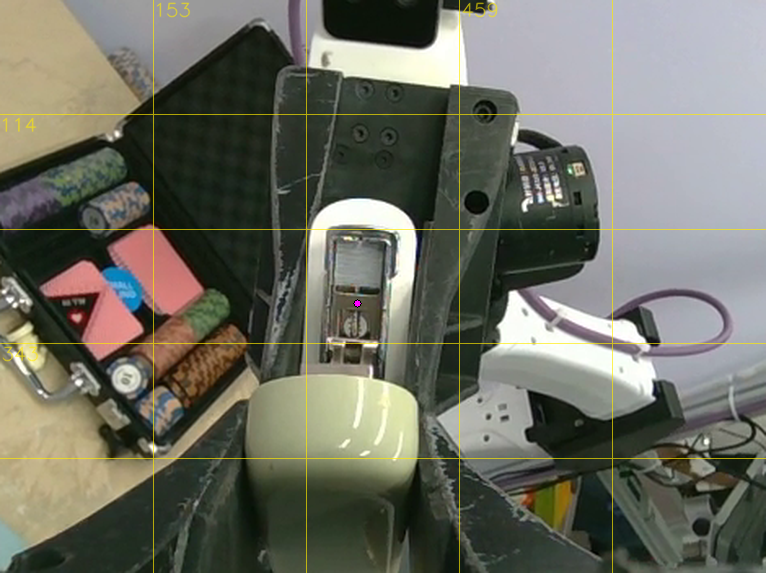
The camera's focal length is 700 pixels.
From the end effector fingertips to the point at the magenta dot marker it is 0.04 m.
